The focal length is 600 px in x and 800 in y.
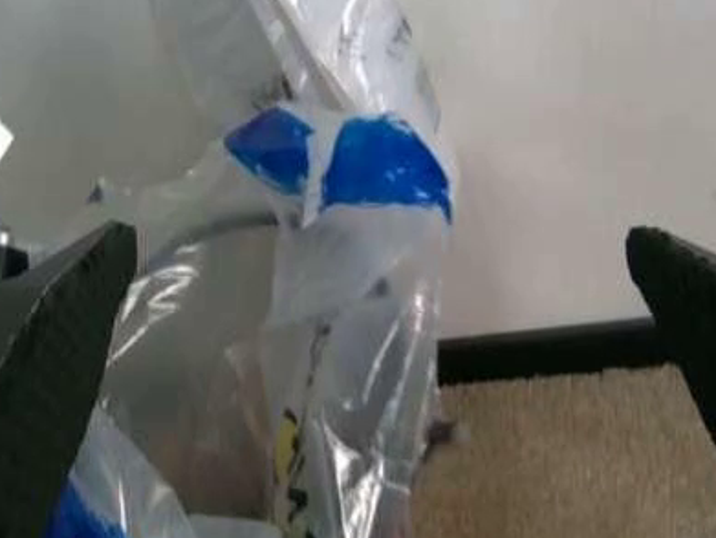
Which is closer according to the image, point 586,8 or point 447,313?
point 586,8

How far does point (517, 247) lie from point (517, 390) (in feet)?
0.455

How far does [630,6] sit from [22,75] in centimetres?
63.8

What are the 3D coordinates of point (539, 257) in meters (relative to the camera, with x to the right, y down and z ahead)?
(0.188, -0.010, 0.639)

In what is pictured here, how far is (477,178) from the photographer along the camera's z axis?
1.995ft

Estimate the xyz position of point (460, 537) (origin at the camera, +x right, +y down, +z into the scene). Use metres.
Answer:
(0.101, 0.202, 0.619)

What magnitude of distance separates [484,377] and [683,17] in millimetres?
355

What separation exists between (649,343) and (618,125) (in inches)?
7.75

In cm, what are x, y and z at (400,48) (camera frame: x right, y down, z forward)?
(3.5, -14.2, 51.1)

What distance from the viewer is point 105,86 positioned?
644 millimetres

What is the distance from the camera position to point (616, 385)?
671 millimetres

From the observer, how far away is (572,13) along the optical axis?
0.520m

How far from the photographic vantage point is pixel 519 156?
0.590 m

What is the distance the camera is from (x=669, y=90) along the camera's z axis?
1.760 feet

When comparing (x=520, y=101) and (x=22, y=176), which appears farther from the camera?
(x=22, y=176)

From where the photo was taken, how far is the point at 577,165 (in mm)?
584

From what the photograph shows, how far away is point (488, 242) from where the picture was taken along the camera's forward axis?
64.2 centimetres

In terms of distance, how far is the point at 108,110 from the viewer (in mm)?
658

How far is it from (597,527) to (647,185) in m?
0.247

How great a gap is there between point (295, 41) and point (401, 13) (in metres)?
0.139
